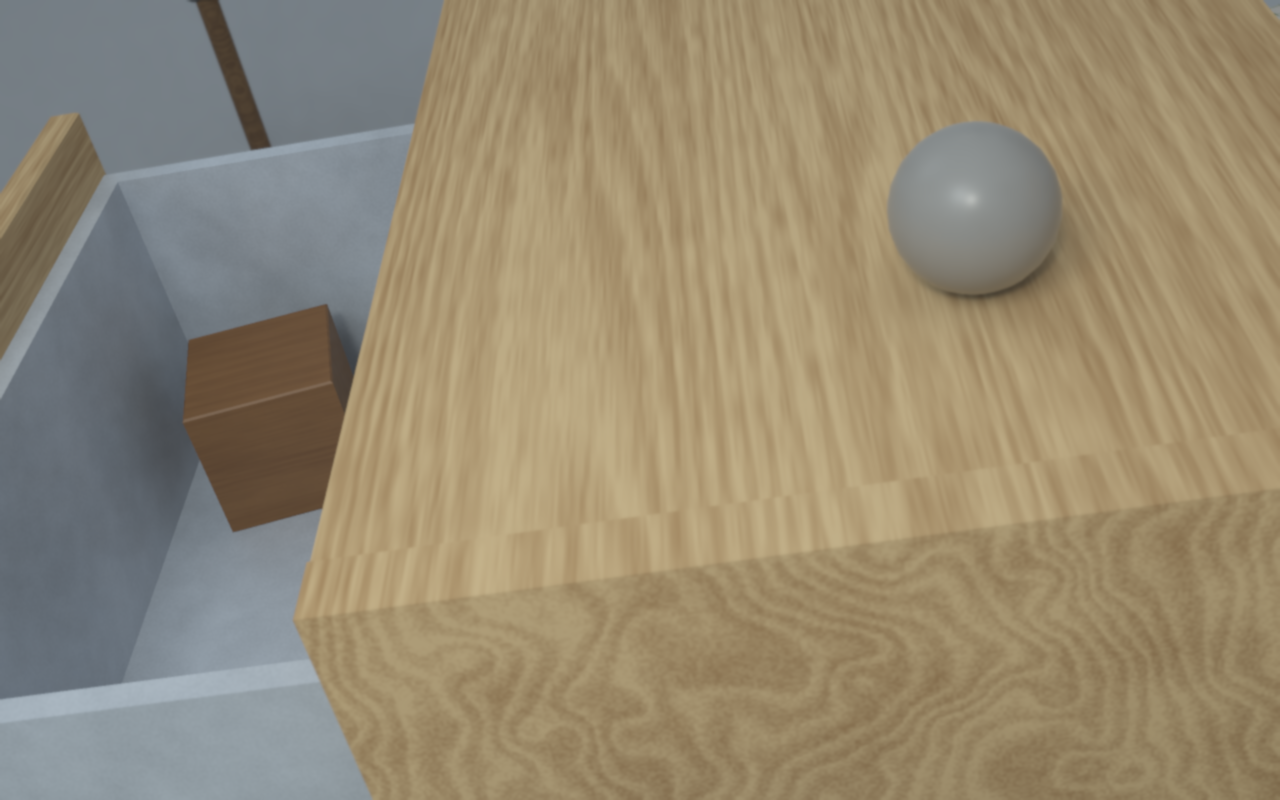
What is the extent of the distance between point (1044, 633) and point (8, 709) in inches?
9.79

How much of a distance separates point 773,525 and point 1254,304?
0.12 m

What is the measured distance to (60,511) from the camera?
51.9 cm

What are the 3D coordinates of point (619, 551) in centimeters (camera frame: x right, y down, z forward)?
(-0.4, 3.1, 31.1)

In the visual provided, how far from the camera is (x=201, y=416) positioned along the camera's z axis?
0.57 metres

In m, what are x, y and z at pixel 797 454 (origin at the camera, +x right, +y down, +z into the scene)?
(0.034, 0.012, 0.326)

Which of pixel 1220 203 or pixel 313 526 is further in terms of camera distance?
pixel 313 526

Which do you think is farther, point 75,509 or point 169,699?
point 75,509

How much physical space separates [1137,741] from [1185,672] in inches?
0.90

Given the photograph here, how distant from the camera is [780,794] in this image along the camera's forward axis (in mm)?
347

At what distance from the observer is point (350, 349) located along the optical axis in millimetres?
654

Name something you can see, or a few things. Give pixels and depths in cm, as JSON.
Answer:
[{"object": "cube", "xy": [268, 413], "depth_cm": 57.3}]

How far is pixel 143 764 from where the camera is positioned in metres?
0.38

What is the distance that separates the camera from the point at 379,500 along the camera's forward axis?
33.9 centimetres

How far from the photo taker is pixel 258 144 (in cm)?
206.4

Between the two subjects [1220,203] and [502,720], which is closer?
[502,720]

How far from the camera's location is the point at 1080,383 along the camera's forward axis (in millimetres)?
328

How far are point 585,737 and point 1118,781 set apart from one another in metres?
0.12
